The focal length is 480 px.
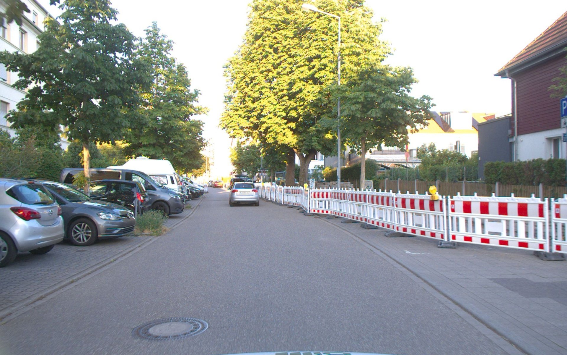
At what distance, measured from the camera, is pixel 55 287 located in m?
6.81

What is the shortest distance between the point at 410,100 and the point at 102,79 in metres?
11.2

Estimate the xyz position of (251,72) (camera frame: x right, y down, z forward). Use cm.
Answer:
(-269, -717, 3515)

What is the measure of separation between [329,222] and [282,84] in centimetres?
2008

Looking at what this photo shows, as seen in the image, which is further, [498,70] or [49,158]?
[49,158]

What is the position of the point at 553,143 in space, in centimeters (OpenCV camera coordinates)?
(1081, -121, 1943)

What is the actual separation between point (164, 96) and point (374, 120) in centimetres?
1181

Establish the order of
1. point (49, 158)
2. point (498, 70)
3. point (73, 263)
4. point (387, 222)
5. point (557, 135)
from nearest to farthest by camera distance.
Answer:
point (73, 263), point (387, 222), point (557, 135), point (498, 70), point (49, 158)

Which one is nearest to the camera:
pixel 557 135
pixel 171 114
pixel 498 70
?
pixel 557 135

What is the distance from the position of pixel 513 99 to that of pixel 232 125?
20.9 metres

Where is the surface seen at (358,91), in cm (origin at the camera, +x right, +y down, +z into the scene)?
(282, -316, 1904)

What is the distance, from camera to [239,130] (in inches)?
1419

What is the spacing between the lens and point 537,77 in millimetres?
19907

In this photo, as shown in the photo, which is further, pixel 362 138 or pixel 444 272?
pixel 362 138

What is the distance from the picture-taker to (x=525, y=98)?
2099 cm

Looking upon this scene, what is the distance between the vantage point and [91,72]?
1362cm

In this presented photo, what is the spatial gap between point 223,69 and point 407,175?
54.9 feet

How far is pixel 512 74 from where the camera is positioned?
21933 millimetres

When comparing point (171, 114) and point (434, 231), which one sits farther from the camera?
point (171, 114)

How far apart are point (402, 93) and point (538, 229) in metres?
9.47

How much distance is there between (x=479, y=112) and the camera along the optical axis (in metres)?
57.6

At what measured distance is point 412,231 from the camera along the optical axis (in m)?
12.1

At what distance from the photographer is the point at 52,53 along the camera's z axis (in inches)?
517
